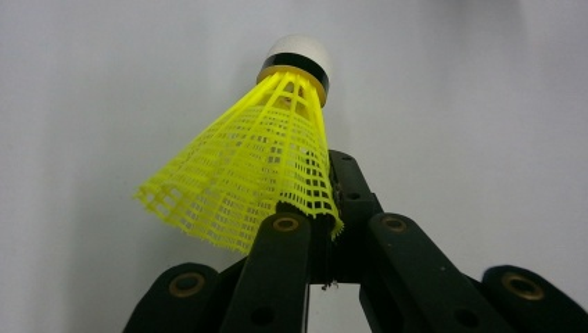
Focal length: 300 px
Operator: please estimate depth for the shuttlecock at pixel (x=257, y=151)
Answer in a sentence.
Robot: I'd estimate 0.086 metres.
Operator: Say the depth of the point at (x=506, y=229). Tell me briefly.
Robot: Roughly 0.150 metres from the viewpoint.
Operator: The point at (x=433, y=124): less than 0.4 metres from camera? Write 1 for yes and 0 for no.
Robot: 1
Operator: What's the depth to the point at (x=233, y=268)? Answer in a sentence.
Robot: The depth is 0.069 metres.
Operator: The point at (x=64, y=129) — depth? Tell me briefly.
Robot: Roughly 0.135 metres.
Operator: From this vantage point, how far off is the point at (x=375, y=160)? Tell me briefly.
Robot: Depth: 0.149 metres.
